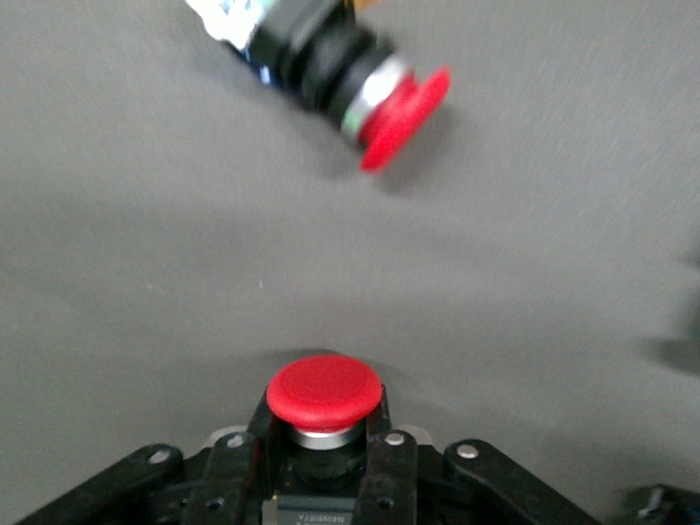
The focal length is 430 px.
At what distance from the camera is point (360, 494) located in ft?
0.290

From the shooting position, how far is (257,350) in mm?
171

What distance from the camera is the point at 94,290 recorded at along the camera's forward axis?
6.64 inches

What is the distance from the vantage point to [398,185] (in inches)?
6.07

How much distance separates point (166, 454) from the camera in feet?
0.363

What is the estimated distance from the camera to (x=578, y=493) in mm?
179

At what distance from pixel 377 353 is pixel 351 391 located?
3.7 cm

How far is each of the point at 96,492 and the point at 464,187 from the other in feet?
0.458

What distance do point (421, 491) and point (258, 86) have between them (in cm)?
13.8

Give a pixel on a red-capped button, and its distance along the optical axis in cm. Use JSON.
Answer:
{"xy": [323, 391], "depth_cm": 13.4}

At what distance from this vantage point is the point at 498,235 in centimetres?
15.7

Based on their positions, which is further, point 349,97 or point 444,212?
point 444,212

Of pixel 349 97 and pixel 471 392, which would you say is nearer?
pixel 349 97

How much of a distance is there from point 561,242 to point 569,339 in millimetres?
39

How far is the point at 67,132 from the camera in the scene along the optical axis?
0.512 feet

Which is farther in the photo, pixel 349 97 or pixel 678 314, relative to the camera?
pixel 678 314

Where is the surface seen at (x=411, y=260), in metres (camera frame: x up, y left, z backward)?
(0.002, -0.022, -0.160)

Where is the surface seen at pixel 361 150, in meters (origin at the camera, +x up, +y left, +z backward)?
(0.042, -0.003, -0.152)
